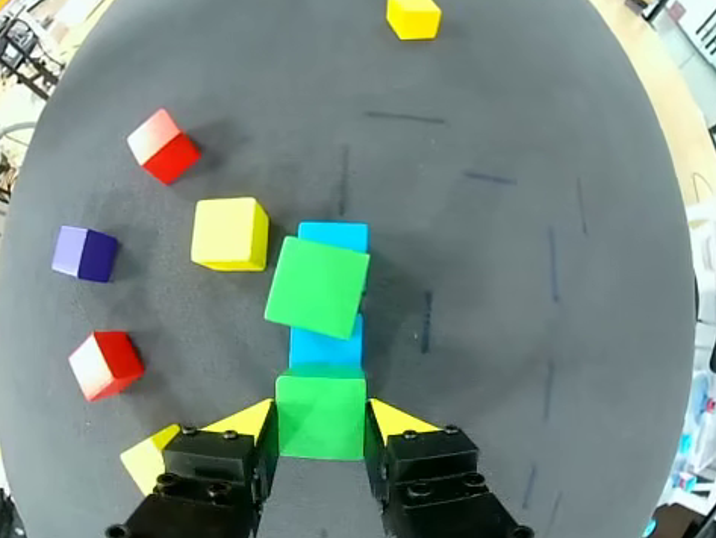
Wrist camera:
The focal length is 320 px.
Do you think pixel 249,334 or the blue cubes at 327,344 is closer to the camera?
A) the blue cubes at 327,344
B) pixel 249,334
A)
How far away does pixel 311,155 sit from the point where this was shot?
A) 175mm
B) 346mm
A)
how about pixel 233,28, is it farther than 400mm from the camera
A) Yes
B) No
B)
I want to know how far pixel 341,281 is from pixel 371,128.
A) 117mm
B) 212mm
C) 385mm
A)
